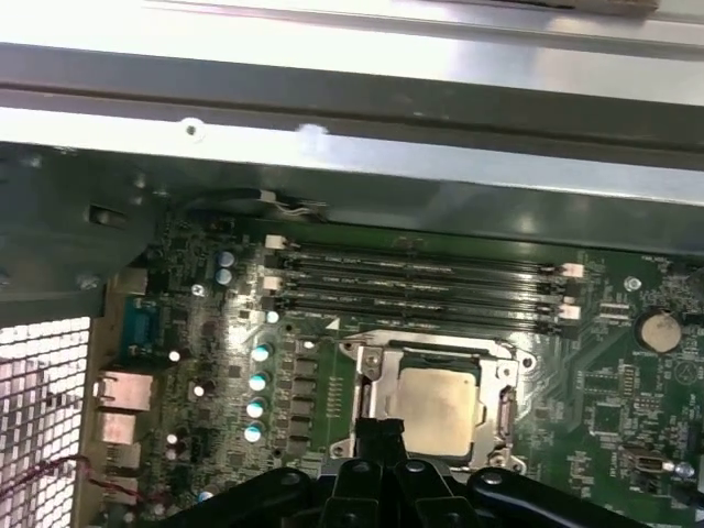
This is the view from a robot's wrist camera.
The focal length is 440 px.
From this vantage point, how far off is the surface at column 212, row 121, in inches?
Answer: Around 3.2 in.
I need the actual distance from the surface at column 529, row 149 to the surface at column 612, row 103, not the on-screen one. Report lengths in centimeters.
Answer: I'd say 1.7 cm.
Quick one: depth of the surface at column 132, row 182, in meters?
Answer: Somewhere near 0.159 m.
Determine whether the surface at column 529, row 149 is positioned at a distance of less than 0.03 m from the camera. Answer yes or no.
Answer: No
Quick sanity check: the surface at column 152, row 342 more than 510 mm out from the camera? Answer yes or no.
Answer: No
